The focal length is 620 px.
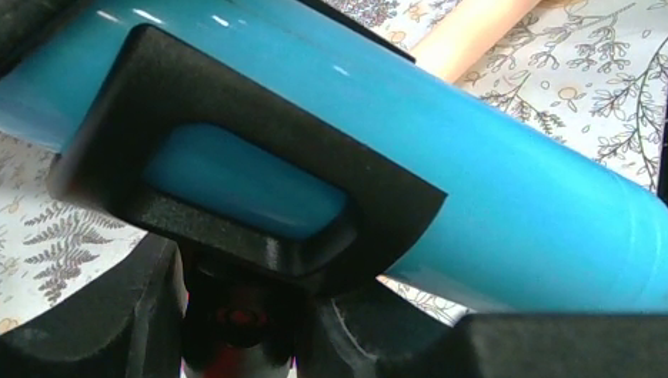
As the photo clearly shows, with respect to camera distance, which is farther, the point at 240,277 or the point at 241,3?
the point at 240,277

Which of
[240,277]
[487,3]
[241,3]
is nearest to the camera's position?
[241,3]

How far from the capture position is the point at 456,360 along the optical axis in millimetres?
42

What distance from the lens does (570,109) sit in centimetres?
33.7

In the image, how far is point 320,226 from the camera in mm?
84

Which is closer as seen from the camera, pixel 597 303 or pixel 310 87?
pixel 310 87

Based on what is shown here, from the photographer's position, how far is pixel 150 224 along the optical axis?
76 mm

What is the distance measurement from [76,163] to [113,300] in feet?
0.083

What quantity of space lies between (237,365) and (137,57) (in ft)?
0.212

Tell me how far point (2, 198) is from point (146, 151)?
17.31 inches

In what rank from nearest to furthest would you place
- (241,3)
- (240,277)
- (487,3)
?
1. (241,3)
2. (240,277)
3. (487,3)

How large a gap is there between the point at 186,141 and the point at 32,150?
1.520 ft

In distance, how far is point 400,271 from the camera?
9.3 cm

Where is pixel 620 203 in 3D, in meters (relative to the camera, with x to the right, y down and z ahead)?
(0.045, 0.002, 0.105)

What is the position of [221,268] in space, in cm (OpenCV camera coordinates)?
(-1.8, 1.3, 9.8)

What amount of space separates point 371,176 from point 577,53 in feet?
1.055

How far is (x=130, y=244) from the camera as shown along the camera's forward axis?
370 millimetres

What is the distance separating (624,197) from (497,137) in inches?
1.12

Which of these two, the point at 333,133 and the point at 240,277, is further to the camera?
the point at 240,277

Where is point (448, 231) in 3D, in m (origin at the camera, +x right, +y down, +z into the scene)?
(0.016, 0.006, 0.089)

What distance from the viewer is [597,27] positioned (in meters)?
0.369

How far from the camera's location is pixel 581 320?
37mm

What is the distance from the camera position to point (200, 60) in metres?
0.067
